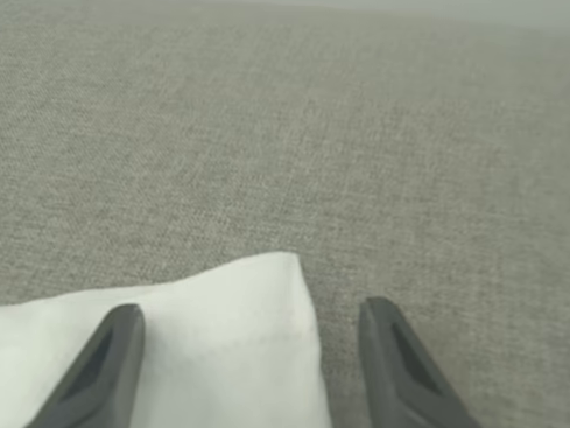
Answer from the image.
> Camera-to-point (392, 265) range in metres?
0.126m
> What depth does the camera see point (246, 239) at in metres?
0.131m
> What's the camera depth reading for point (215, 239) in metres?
0.131m
